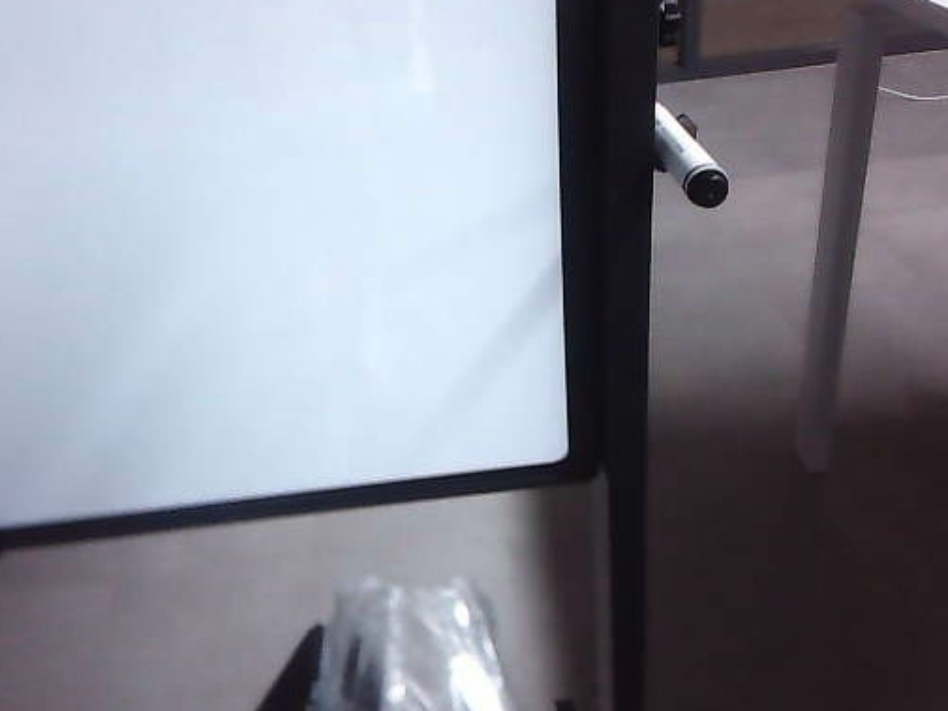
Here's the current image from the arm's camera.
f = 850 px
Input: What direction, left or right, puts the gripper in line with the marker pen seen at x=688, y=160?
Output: I'd say right.
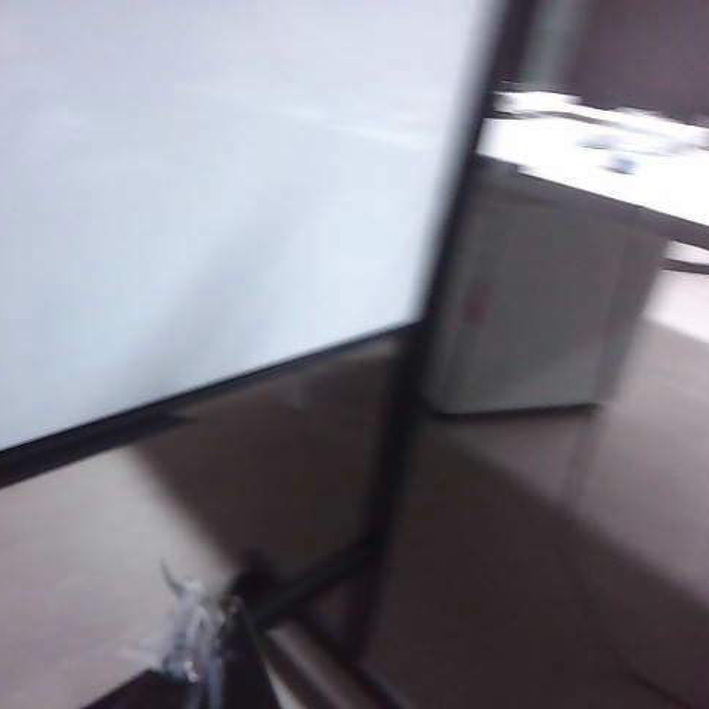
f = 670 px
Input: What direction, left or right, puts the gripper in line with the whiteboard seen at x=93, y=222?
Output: I'd say left.
